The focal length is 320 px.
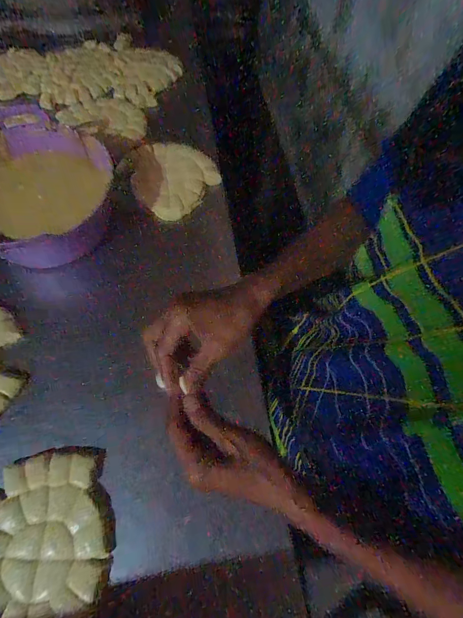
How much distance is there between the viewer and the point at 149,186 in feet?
2.138

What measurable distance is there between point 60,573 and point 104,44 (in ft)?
3.787

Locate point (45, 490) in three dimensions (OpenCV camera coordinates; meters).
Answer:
(-0.253, 0.246, 0.412)

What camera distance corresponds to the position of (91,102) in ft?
2.453

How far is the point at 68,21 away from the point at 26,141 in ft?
1.666

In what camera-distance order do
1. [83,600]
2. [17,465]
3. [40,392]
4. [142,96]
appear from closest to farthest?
1. [83,600]
2. [17,465]
3. [40,392]
4. [142,96]

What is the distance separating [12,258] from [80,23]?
2.478 ft

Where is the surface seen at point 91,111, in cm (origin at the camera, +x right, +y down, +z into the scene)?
(-33.3, -46.4, 73.9)

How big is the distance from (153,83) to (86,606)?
1.046m

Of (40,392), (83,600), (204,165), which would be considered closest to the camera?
(83,600)

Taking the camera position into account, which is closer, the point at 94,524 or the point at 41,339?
the point at 94,524

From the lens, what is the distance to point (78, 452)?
0.444 m

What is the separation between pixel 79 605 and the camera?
355 mm

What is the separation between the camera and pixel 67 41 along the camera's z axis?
884mm

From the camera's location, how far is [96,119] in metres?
0.725

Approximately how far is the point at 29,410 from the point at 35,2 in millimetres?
911

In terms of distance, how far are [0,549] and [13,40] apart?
1127 mm

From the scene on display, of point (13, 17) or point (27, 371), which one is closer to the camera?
point (27, 371)

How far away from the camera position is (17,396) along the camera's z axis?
1.566 feet

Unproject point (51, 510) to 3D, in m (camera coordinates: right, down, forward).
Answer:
(-0.241, 0.267, 0.404)

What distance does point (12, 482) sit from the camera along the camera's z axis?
1.352ft

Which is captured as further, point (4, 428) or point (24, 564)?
point (4, 428)

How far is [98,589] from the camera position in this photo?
0.366m
